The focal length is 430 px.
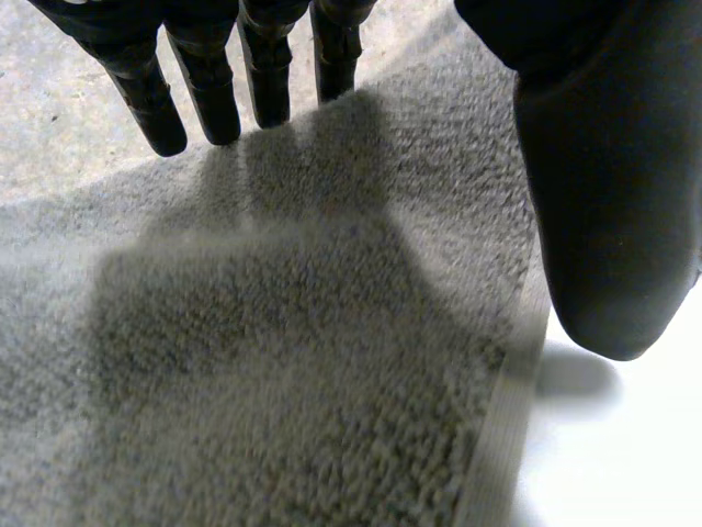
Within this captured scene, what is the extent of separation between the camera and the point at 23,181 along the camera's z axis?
54.2cm

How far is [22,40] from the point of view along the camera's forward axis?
1.645 feet

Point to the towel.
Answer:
(308,363)

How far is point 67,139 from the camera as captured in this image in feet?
1.785

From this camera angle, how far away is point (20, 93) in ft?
1.691

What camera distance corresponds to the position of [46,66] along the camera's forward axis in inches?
20.29

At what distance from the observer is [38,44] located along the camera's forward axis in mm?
507
